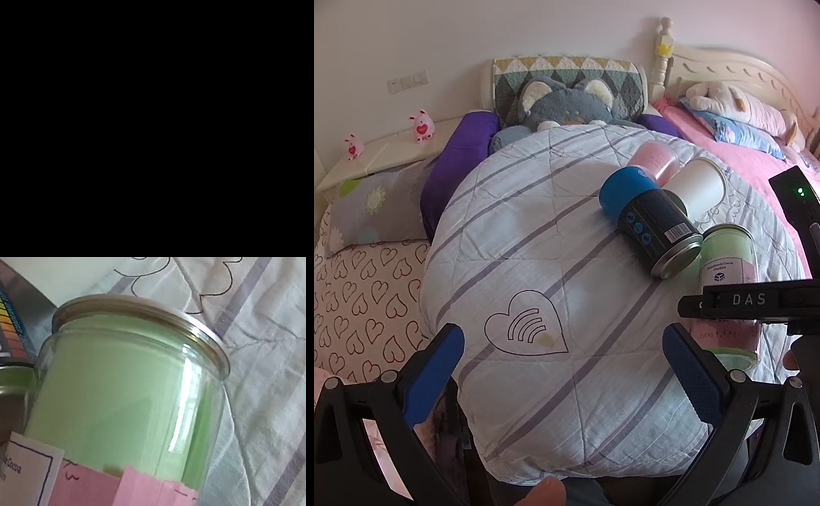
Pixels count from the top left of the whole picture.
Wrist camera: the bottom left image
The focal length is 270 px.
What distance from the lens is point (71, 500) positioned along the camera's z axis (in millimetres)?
55

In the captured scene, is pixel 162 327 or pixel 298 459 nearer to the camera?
pixel 162 327

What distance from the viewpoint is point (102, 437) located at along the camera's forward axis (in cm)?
6.1

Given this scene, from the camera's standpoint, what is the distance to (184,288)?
0.15m

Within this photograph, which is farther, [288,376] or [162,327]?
[288,376]

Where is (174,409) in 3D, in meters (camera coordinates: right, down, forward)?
(0.006, 0.007, 0.070)

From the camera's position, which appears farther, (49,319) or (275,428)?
(49,319)

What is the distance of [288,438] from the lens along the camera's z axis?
4.72 inches

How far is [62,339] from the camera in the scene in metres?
0.07

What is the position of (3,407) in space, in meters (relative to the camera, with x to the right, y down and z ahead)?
(-0.057, 0.009, 0.093)

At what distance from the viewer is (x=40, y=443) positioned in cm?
6.2

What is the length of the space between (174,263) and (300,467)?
129 millimetres

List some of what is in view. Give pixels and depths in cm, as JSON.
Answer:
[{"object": "striped quilt", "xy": [300, 402], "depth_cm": 12.6}, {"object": "green-and-pink jar", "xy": [101, 491], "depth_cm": 5.7}]

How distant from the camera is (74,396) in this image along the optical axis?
0.214 feet

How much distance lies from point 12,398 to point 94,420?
49 millimetres

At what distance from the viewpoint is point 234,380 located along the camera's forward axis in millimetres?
130

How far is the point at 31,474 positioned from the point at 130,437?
2.6 cm

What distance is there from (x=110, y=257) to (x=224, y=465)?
113 millimetres
